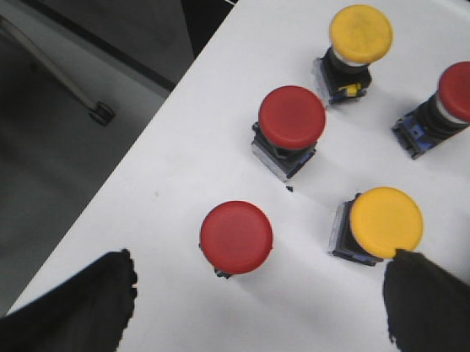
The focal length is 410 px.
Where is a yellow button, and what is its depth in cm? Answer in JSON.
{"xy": [385, 219], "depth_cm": 22.0}
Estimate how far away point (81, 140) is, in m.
1.063
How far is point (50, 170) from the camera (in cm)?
104.1
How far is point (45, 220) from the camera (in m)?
1.012
